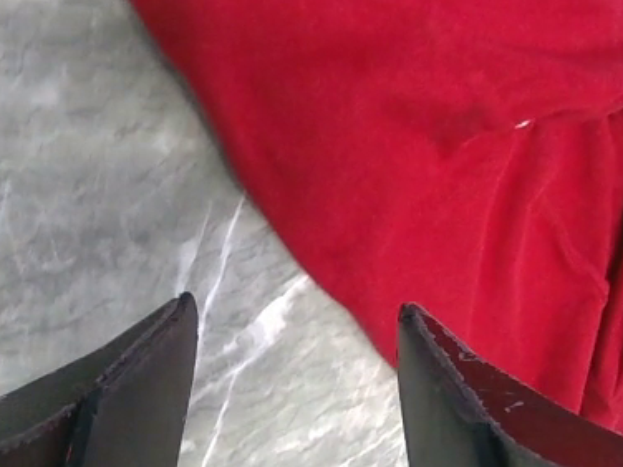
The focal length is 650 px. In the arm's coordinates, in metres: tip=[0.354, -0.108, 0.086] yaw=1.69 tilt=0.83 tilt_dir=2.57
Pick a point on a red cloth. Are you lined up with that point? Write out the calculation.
Red cloth: at (373, 4)
Where the gripper would land if lowered vertically: (170, 240)
Offset right in the image: about 0.067 m
Offset up in the image: about 0.074 m
Image right, in the arm's axes = (cos(yaw), sin(yaw)) = (cos(1.69), sin(1.69)) = (-0.119, 0.993)
Image up, in the arm's axes = (-sin(yaw), cos(yaw)) = (-0.993, -0.119)
Move = offset right * image right + offset up * image up = 0.067 * (-0.119, 0.993) + 0.074 * (-0.993, -0.119) = (-0.081, 0.058) m
Goal = tip + move = (0.354, -0.108) + (-0.081, 0.058) = (0.273, -0.050) m
Length of the move = sqrt((-0.081)^2 + 0.058^2) = 0.100 m
Lined up (within 0.02 m)? 0.100 >= 0.02, so no
